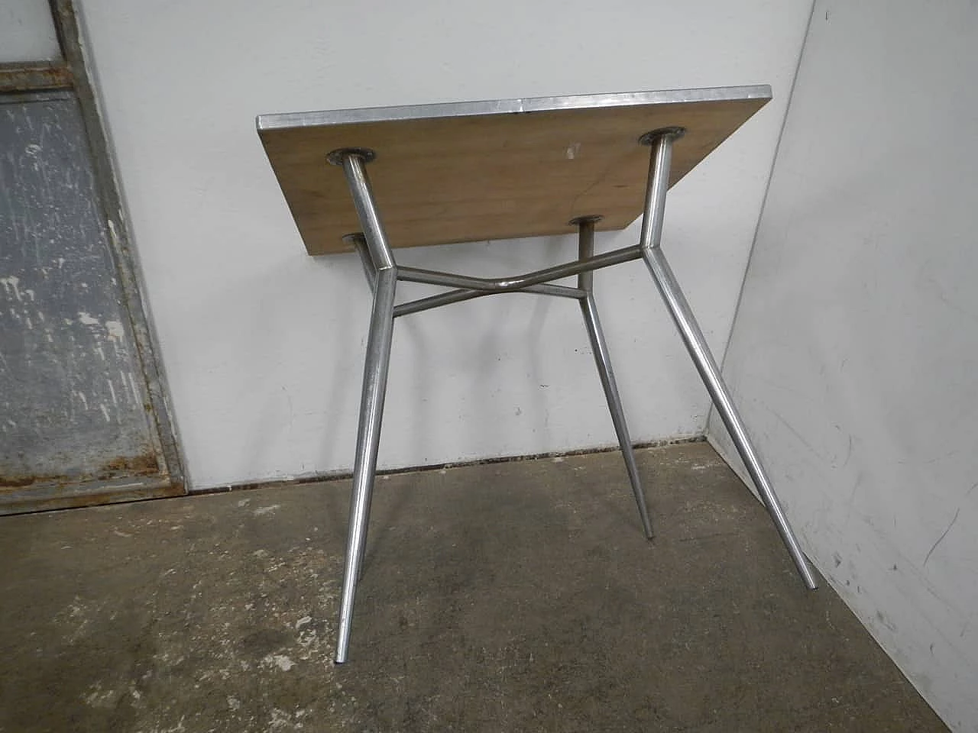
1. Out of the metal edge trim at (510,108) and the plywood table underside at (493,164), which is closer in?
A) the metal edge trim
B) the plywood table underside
A
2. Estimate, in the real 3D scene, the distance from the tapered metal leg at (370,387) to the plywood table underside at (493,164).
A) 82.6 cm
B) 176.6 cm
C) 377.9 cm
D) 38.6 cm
D
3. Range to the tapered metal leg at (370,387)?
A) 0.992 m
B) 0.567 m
A
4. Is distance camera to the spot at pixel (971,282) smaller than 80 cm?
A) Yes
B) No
B
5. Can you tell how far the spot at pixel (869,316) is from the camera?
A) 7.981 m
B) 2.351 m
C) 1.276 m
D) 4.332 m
C
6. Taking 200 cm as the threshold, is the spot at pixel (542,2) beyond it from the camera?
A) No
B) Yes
A
